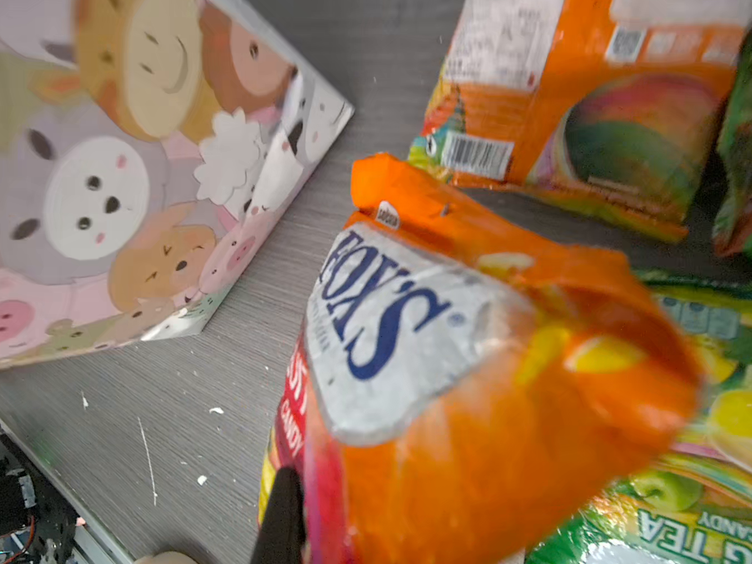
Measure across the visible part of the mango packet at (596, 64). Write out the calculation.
Physical span ≈ 11.6 cm
Edge pixels: (462, 15), (719, 109)
Span in pixels = sqrt((719 - 462)^2 + (109 - 15)^2) = 274 px
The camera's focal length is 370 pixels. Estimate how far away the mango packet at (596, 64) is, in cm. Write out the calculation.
Depth = focal length * physical span / span in pixels = 370 * 11.6 / 274 = 15.7 cm
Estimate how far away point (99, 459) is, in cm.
39.9
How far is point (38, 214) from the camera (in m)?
0.148
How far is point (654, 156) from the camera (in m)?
0.155
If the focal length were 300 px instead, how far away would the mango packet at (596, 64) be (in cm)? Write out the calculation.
Depth = focal length * physical span / span in pixels = 300 * 11.6 / 274 = 12.7 cm
